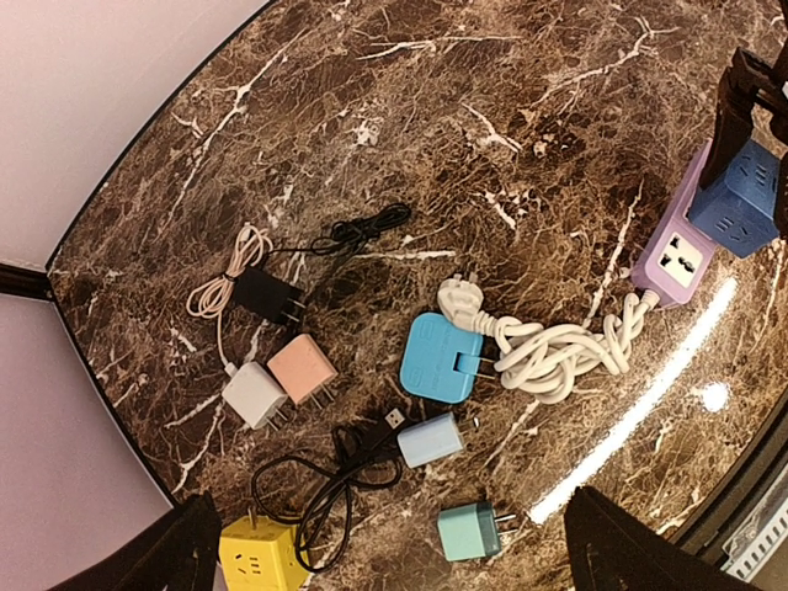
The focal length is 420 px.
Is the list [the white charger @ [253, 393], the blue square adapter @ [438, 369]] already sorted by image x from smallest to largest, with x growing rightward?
yes
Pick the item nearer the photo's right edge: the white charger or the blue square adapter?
the blue square adapter
